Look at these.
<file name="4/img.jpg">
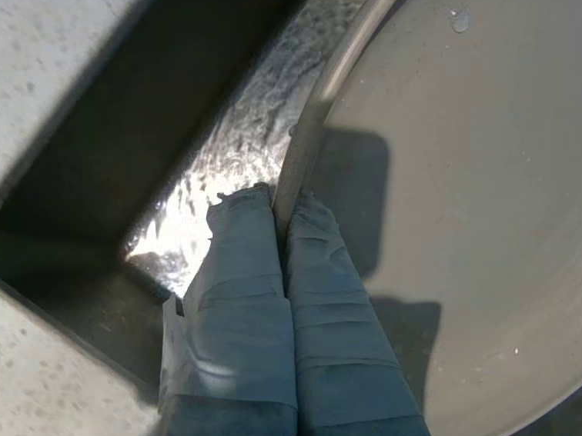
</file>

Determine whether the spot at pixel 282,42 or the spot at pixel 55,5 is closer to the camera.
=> spot at pixel 55,5
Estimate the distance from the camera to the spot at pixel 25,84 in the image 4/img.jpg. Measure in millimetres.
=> 202
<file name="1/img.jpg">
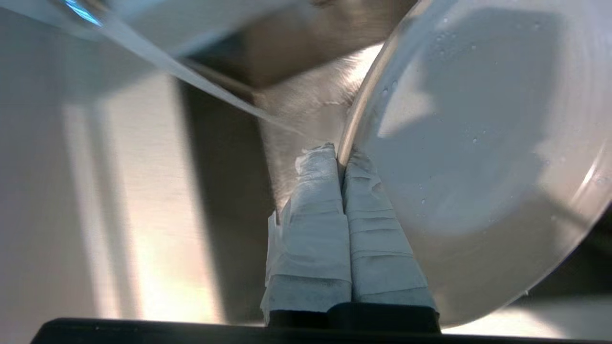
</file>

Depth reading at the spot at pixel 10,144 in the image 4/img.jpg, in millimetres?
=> 200
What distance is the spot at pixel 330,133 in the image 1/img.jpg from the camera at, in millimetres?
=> 593
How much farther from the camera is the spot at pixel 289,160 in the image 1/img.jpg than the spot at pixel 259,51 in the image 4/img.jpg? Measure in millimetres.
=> 177
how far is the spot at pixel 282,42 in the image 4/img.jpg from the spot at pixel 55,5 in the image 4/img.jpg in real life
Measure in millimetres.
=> 270
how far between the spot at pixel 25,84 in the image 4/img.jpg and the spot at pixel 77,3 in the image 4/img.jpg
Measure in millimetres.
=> 43
